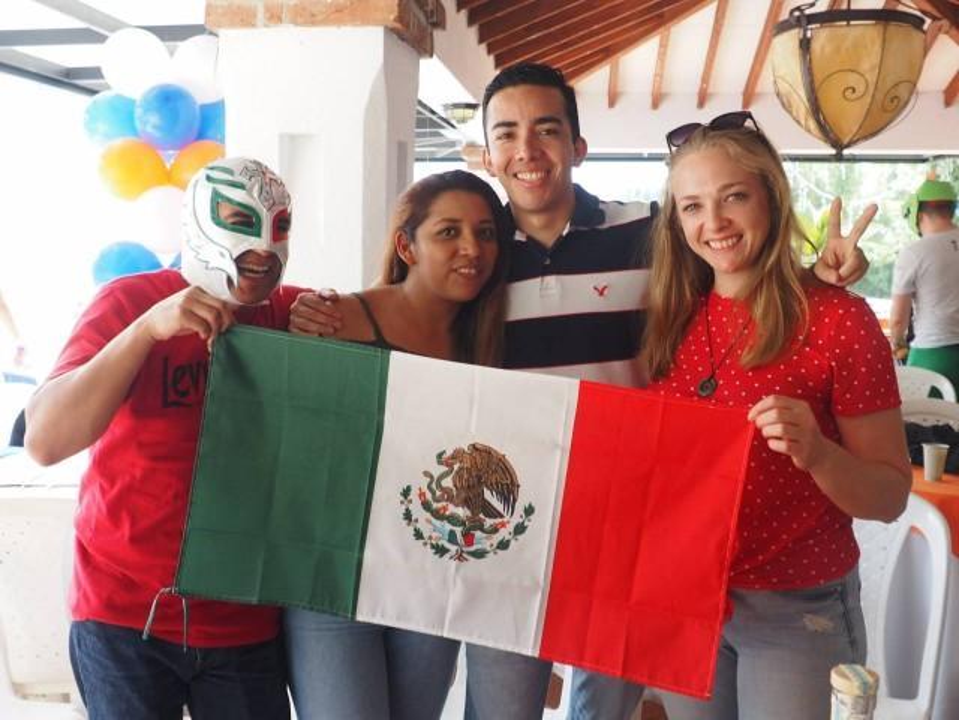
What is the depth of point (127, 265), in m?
4.258
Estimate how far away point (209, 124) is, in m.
4.363
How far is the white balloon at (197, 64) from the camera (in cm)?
431.2
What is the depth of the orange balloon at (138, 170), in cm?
420.3
